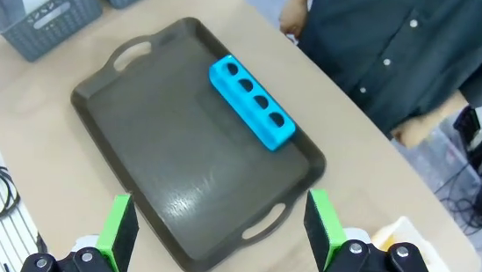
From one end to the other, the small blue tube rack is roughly 17.1 cm.
